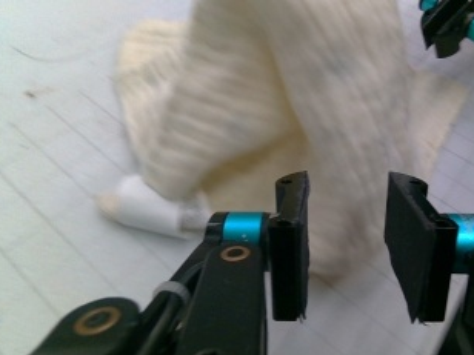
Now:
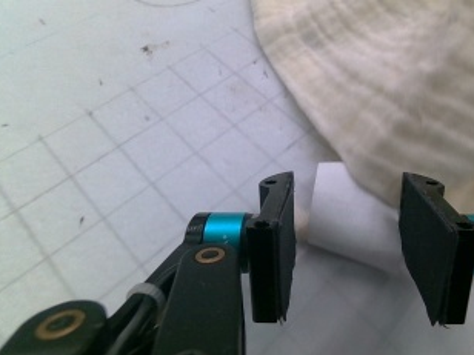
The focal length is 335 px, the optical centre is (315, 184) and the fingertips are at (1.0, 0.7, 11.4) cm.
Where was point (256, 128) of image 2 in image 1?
[112, 148]
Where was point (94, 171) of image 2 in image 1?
out of view
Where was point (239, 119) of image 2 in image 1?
[100, 143]
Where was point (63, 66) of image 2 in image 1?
out of view
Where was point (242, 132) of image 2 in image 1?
[100, 152]
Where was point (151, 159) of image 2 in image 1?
[23, 176]
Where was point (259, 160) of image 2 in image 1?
[112, 172]
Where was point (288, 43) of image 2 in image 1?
[134, 83]
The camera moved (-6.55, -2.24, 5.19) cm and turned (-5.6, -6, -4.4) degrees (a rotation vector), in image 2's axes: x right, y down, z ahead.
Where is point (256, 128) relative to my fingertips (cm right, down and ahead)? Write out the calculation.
Match in image 1: (112, 148)
Lens distortion: small
Corrected for the turn = (112, 148) rotated by (5.6, 6, 4.4) degrees = (159, 104)
Disparity in x = 159 − 256 = -97 px
Pixels from centre = 159 − 315 = -156 px
Depth = (focal length × move right − pixels from centre × move ahead) ÷ disparity = (335 × (-6.55) − (-156) × 5.19) ÷ (-97) = (-2194.25 − (-809.64)) ÷ (-97) = -1384.61 ÷ (-97) = 14.3 cm
Right of the camera = (x − centre x) × depth ÷ focal length = (256 − 315) × 14.3 ÷ 335 = -2.5 cm
Down from the camera = (y − centre y) × depth ÷ focal length = (128 − 184) × 14.3 ÷ 335 = -2.4 cm
Offset = (right, down, depth) − fingertips = (-2.5, -2.4, 14.3) − (1.0, 0.7, 11.4) = (-3.5, -3.1, 2.9) cm
If I closed now, would that point be between the fingertips? no
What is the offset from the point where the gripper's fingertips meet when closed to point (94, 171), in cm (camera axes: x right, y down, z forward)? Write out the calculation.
Match in image 1: out of view, so can't triangulate
Estimated depth ≈ 12.6 cm
Right of the camera = (x − centre x) × depth ÷ focal length = (94 − 315) × 12.6 ÷ 335 = -8.3 cm
Down from the camera = (y − centre y) × depth ÷ focal length = (171 − 184) × 12.6 ÷ 335 = -0.5 cm
Offset = (right, down, depth) − fingertips = (-8.3, -0.5, 12.6) − (1.0, 0.7, 11.4) = (-9.3, -1.2, 1.2) cm
If I closed now, would that point be between the fingertips? no
